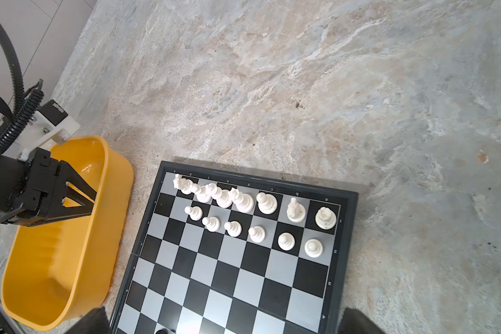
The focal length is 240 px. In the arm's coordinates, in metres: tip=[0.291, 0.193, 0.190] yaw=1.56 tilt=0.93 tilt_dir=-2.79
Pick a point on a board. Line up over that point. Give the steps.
Board: pixel (237, 270)
Going straight down, the gripper lands at: (291, 301)
Gap right in the picture ≈ -0.053 m
Gap up in the picture ≈ 0.028 m
Picture right, in the arm's axes = (cos(yaw), sin(yaw)) = (cos(1.56), sin(1.56)) = (0.011, 1.000)
Picture up, in the arm's axes = (-sin(yaw), cos(yaw)) = (-1.000, 0.011)
Move = gap right × picture right + gap up × picture up = -0.053 × (0.011, 1.000) + 0.028 × (-1.000, 0.011) = (-0.029, -0.053) m
Target = tip + move = (0.291, 0.193) + (-0.029, -0.053) = (0.262, 0.140) m
Length of the move = √((-0.029)² + (-0.053)²) = 0.060 m
Lined up before the move (within 0.02 m)? 0.060 ≥ 0.02, so no
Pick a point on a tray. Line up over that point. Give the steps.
Tray: pixel (58, 280)
Going straight down, the gripper lands at: (291, 301)
Gap right in the picture ≈ -0.367 m
Gap up in the picture ≈ 0.025 m
Picture right, in the arm's axes = (cos(yaw), sin(yaw)) = (cos(1.56), sin(1.56)) = (0.011, 1.000)
Picture up, in the arm's axes = (-sin(yaw), cos(yaw)) = (-1.000, 0.011)
Move = gap right × picture right + gap up × picture up = -0.367 × (0.011, 1.000) + 0.025 × (-1.000, 0.011) = (-0.029, -0.367) m
Target = tip + move = (0.291, 0.193) + (-0.029, -0.367) = (0.262, -0.174) m
Length of the move = √((-0.029)² + (-0.367)²) = 0.368 m
Lined up before the move (within 0.02 m)? 0.368 ≥ 0.02, so no
